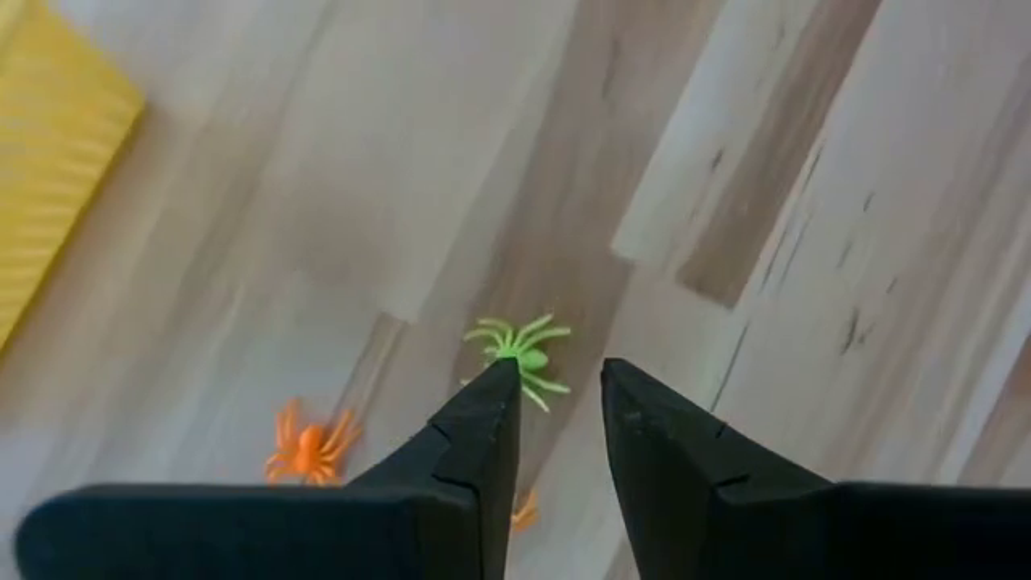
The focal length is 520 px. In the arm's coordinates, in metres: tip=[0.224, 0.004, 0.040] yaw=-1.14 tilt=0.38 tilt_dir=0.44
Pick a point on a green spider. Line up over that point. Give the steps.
Green spider: at (517, 343)
Spot straight below the gripper: (552, 360)
Offset right in the picture ≈ -0.011 m
Offset up in the picture ≈ 0.005 m
Picture right, in the arm's axes = (cos(yaw), sin(yaw)) = (cos(-1.14), sin(-1.14)) = (0.418, -0.909)
Picture up, in the arm's axes = (-sin(yaw), cos(yaw)) = (0.909, 0.418)
Move = offset right × picture right + offset up × picture up = -0.011 × (0.418, -0.909) + 0.005 × (0.909, 0.418) = (0.000, 0.012) m
Goal = tip + move = (0.224, 0.004) + (0.000, 0.012) = (0.224, 0.016) m
Distance to move = √(0.000² + 0.012²) = 0.012 m
Lined up before moving (within 0.02 m)? 0.012 < 0.02, so yes
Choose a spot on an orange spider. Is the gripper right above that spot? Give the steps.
Orange spider: at (306, 456)
Spot straight below the gripper: (552, 360)
Offset right in the picture ≈ -0.077 m
Offset up in the picture ≈ -0.031 m
Picture right, in the arm's axes = (cos(yaw), sin(yaw)) = (cos(-1.14), sin(-1.14)) = (0.418, -0.909)
Picture up, in the arm's axes = (-sin(yaw), cos(yaw)) = (0.909, 0.418)
Move = offset right × picture right + offset up × picture up = -0.077 × (0.418, -0.909) + (-0.031) × (0.909, 0.418) = (-0.060, 0.057) m
Goal = tip + move = (0.224, 0.004) + (-0.060, 0.057) = (0.164, 0.061) m
Distance to move = √((-0.060)² + 0.057²) = 0.083 m
Lined up (within 0.02 m)? 0.083 ≥ 0.02, so no
